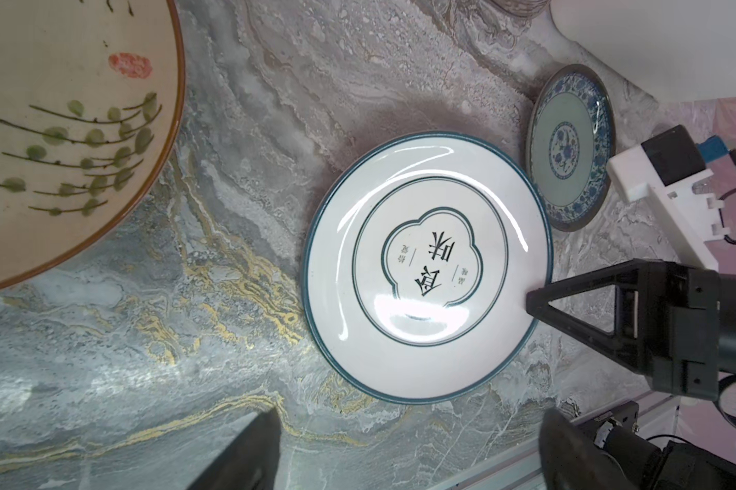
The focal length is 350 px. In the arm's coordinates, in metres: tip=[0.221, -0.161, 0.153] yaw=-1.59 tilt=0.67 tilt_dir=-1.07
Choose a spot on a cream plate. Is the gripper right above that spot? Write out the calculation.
Cream plate: pixel (25, 113)
Going straight down, the gripper lands at: (270, 290)
Error right in the picture: about -0.093 m
Error up in the picture: about 0.088 m
Picture right, in the arm's axes = (cos(yaw), sin(yaw)) = (cos(-1.59), sin(-1.59)) = (-0.019, -1.000)
Picture up, in the arm's axes = (-sin(yaw), cos(yaw)) = (1.000, -0.019)
Move = error right * picture right + error up * picture up = -0.093 * (-0.019, -1.000) + 0.088 * (1.000, -0.019) = (0.090, 0.091) m
New position = tip + move = (0.221, -0.161) + (0.090, 0.091) = (0.311, -0.070) m
Length of the move = sqrt(0.090^2 + 0.091^2) = 0.128 m
Lined up (within 0.02 m)? 0.128 >= 0.02, so no
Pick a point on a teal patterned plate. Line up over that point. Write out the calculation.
Teal patterned plate: pixel (570, 151)
Going straight down, the gripper lands at: (270, 290)
Error right in the picture: about 0.305 m
Error up in the picture: about 0.086 m
Picture right, in the arm's axes = (cos(yaw), sin(yaw)) = (cos(-1.59), sin(-1.59)) = (-0.019, -1.000)
Picture up, in the arm's axes = (-sin(yaw), cos(yaw)) = (1.000, -0.019)
Move = error right * picture right + error up * picture up = 0.305 * (-0.019, -1.000) + 0.086 * (1.000, -0.019) = (0.080, -0.307) m
New position = tip + move = (0.221, -0.161) + (0.080, -0.307) = (0.301, -0.468) m
Length of the move = sqrt(0.080^2 + (-0.307)^2) = 0.317 m
Lined up before the move (within 0.02 m)? 0.317 >= 0.02, so no
